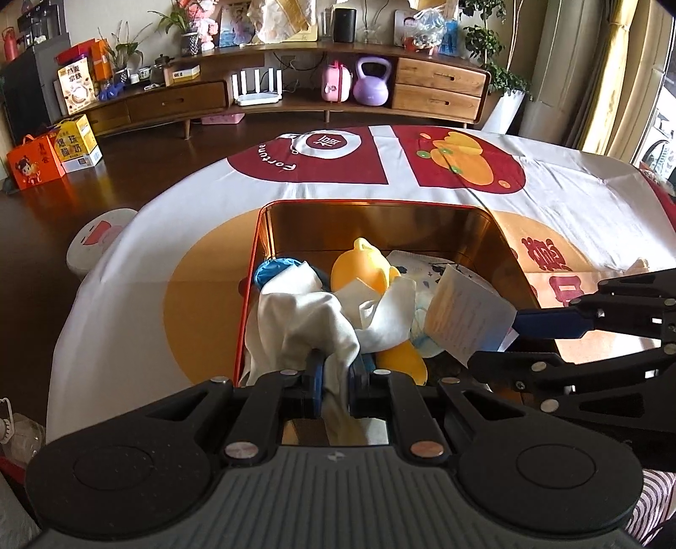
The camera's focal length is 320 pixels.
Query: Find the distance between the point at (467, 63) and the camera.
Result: Roughly 132.7cm.
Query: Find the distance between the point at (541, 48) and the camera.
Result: Roughly 116.5cm.
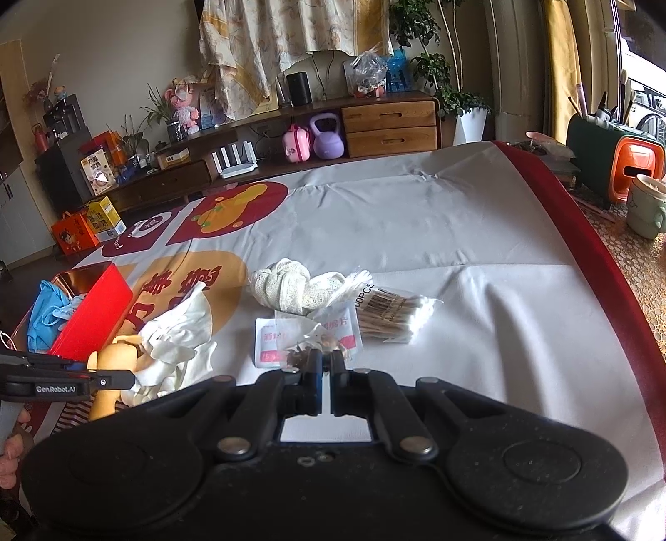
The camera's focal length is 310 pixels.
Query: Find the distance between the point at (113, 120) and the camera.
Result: Roughly 171.8cm.
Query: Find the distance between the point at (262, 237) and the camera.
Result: Roughly 45.0cm.
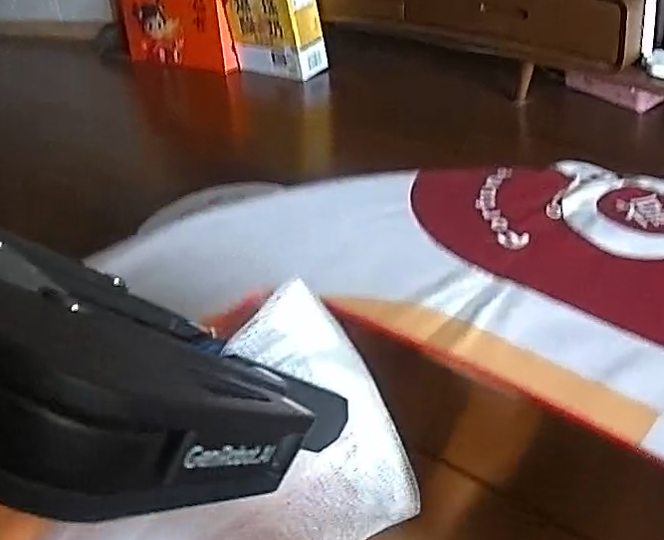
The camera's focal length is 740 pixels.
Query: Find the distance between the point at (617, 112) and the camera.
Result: Roughly 172.2cm.
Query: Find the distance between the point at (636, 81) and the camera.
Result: Roughly 154.8cm.
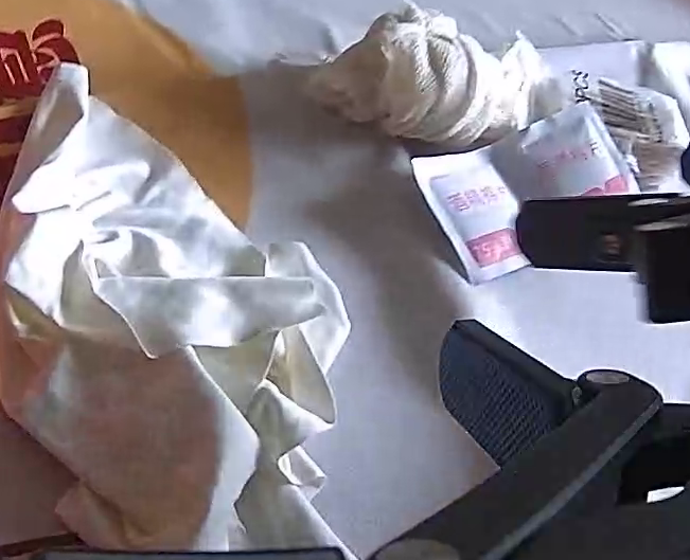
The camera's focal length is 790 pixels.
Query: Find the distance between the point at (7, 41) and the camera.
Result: Roughly 28.4cm.
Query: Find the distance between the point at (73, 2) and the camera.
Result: Roughly 31.2cm.
